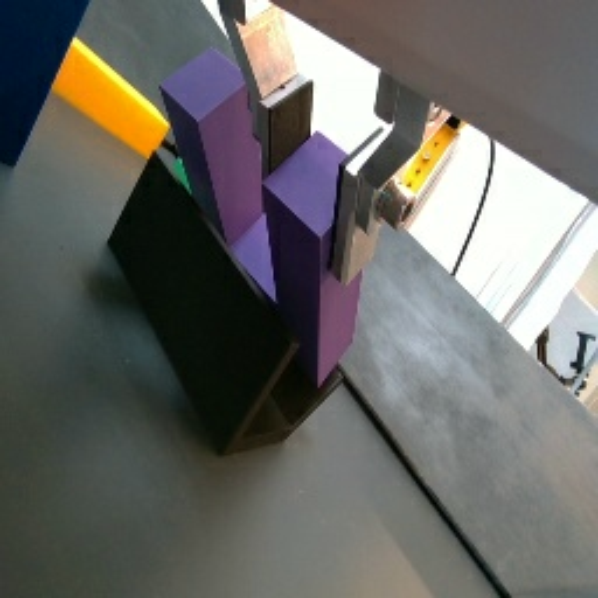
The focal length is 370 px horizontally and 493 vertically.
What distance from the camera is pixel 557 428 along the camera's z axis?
372 millimetres

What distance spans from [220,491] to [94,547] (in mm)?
53

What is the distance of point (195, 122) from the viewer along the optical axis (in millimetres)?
150

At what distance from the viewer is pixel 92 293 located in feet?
0.540

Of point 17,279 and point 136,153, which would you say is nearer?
point 17,279

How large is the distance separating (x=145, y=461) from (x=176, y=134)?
110mm

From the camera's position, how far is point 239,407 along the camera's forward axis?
15.4 centimetres

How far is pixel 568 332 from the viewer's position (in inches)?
84.54

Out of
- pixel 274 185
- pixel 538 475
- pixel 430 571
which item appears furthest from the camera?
pixel 538 475

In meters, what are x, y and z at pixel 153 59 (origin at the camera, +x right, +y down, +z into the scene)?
(-0.188, -0.246, 0.491)

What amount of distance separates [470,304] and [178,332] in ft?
1.260

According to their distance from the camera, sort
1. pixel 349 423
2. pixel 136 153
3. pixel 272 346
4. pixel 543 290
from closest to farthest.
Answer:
pixel 272 346, pixel 349 423, pixel 136 153, pixel 543 290

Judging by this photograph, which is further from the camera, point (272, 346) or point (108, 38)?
point (108, 38)

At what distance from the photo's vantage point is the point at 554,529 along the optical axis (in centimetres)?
32.2

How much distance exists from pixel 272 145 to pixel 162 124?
317 millimetres

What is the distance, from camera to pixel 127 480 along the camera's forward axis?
4.45 inches

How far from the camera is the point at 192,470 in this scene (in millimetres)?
137

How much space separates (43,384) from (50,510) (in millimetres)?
35

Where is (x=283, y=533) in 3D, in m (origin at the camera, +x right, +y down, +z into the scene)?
(-0.003, 0.072, 0.150)

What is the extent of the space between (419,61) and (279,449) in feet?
0.519

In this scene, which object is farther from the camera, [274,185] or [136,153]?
[136,153]

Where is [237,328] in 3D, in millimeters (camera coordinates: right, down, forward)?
(-24, 9, 159)

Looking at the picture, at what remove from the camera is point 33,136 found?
0.748ft
